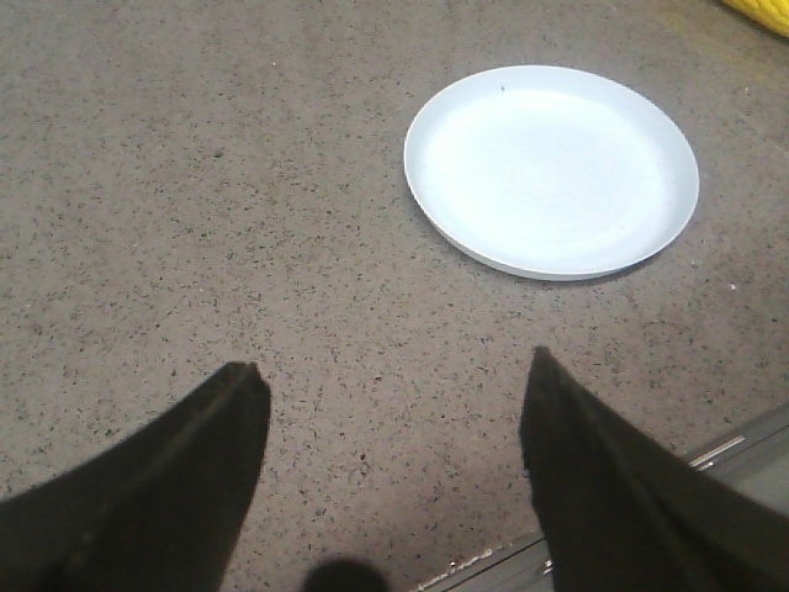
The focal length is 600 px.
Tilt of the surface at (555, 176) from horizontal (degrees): 1
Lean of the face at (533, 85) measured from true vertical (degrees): 56
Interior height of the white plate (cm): 1.5
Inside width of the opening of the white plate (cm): 17.6
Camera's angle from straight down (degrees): 32
